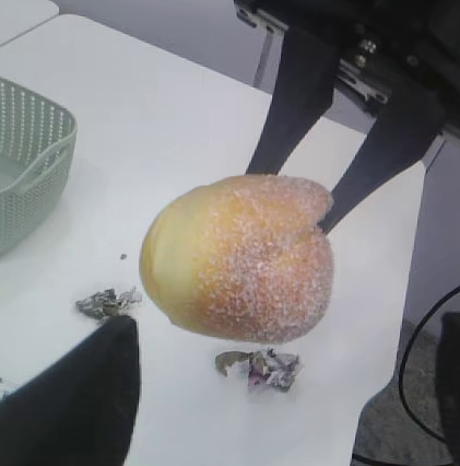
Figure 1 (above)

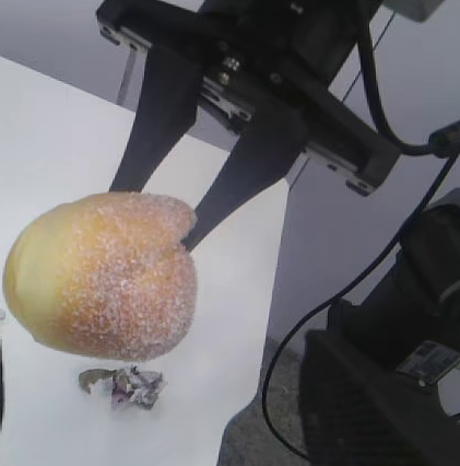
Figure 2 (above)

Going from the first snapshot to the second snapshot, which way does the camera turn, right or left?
Right
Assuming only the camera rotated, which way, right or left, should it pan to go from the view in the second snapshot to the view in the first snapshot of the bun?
Left
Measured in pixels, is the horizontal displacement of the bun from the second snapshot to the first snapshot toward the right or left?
Right
